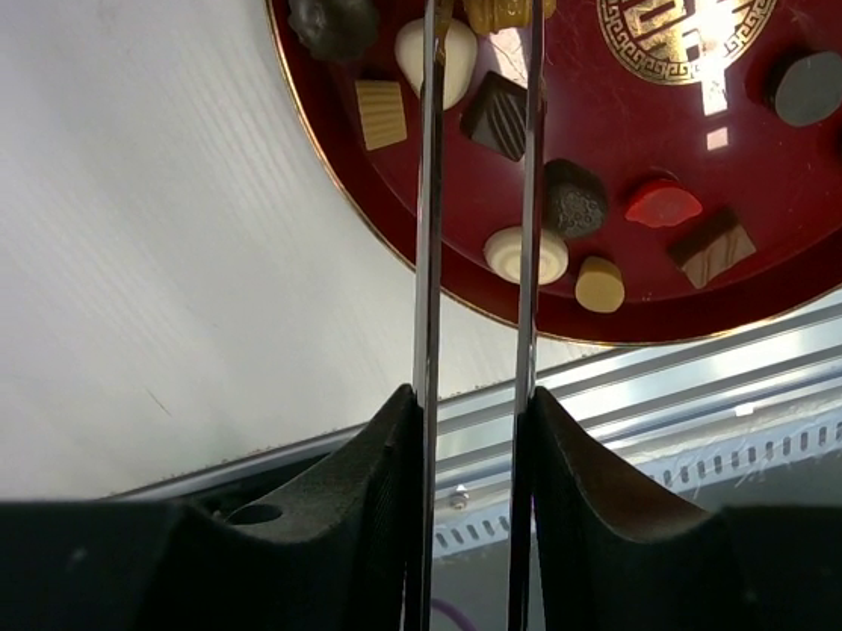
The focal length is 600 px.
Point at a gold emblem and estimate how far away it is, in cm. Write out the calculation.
Location: (676, 21)
Opposite edges: (600, 23), (765, 23)
Size in the image = 765 - 600 = 165 px
Actual size ≈ 6.5 cm
Distance from the camera = focal length × actual size / size in the image = 600 × 6.5 / 165 = 23.6 cm
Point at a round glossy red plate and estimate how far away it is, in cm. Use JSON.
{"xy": [640, 112], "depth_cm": 24.5}
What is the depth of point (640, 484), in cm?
8.7
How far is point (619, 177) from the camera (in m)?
0.261
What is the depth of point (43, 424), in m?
0.317
